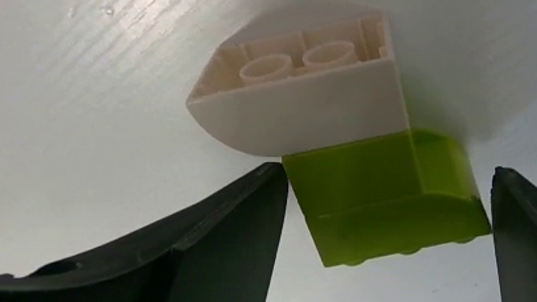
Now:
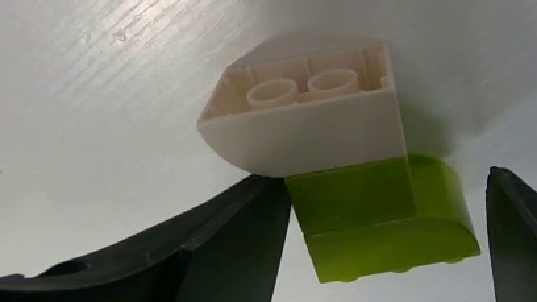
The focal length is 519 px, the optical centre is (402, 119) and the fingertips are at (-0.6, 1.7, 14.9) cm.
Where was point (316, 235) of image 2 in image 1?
[319, 216]
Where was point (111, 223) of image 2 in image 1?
[106, 213]
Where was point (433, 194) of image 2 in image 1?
[439, 170]
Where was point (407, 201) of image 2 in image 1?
[412, 178]
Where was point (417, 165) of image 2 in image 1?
[421, 140]
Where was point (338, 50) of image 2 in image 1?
[336, 23]
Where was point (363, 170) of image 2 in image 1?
[364, 146]
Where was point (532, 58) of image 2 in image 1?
out of view
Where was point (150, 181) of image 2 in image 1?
[144, 166]
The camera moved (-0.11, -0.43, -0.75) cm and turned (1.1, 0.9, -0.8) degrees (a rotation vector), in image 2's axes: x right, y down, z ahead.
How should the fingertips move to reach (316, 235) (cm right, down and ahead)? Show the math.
In image 1: (319, 216)
Lens distortion: small
Without the rotation = (319, 216) rotated by (-1.1, -0.9, 0.8) degrees = (309, 225)
Disparity in y = 225 - 235 = -10 px
Pixels from centre = 225 - 119 = 106 px
Depth = (focal length * move down - pixels from centre * move ahead) / disparity = (519 * (-0.43) - 106 * (-0.75)) / (-10) = (-223.17 - (-79.5)) / (-10) = -143.67 / (-10) = 14.4 cm
Right of the camera = (x - centre x) * depth / focal length = (316 - 402) * 14.4 / 519 = -2.4 cm
Down from the camera = (y - centre y) * depth / focal length = (235 - 119) * 14.4 / 519 = 3.2 cm
Offset = (right, down, depth) - fingertips = (-2.4, 3.2, 14.4) - (-0.6, 1.7, 14.9) = (-1.8, 1.5, -0.5) cm
Between the fingers? yes
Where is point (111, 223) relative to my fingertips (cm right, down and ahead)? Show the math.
In image 1: (106, 213)
Lens distortion: small
Without the rotation = (106, 213) rotated by (-1.1, -0.9, 0.8) degrees = (93, 220)
Disparity in x = 93 - 111 = -18 px
Pixels from centre = 93 - 402 = -309 px
Depth = (focal length * move right - pixels from centre * move ahead) / disparity = (519 * (-0.11) - (-309) * (-0.75)) / (-18) = (-57.09 - 231.75) / (-18) = -288.84 / (-18) = 16.0 cm
Right of the camera: about -9.1 cm
Down from the camera: about 3.3 cm
Offset = (right, down, depth) - fingertips = (-9.1, 3.3, 16.0) - (-0.6, 1.7, 14.9) = (-8.5, 1.6, 1.1) cm
Between the fingers? no
